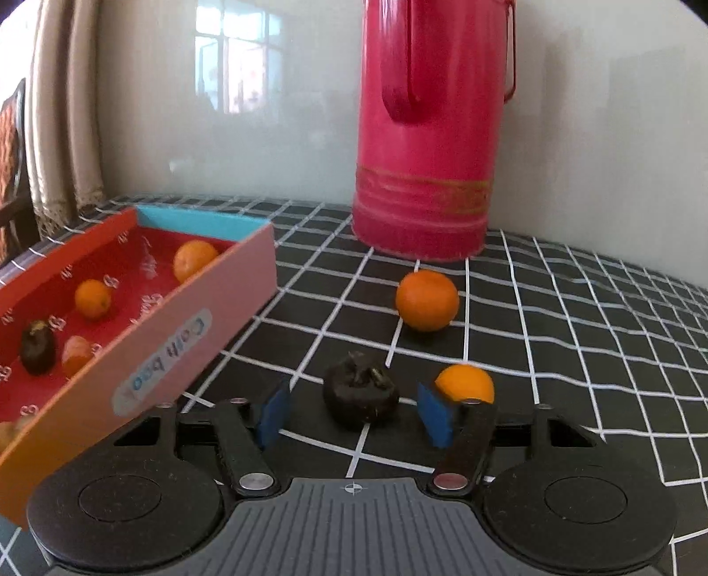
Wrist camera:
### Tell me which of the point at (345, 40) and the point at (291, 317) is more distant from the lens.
the point at (345, 40)

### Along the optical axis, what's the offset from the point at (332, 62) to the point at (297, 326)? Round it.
-13 cm

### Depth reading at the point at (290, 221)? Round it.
38 cm

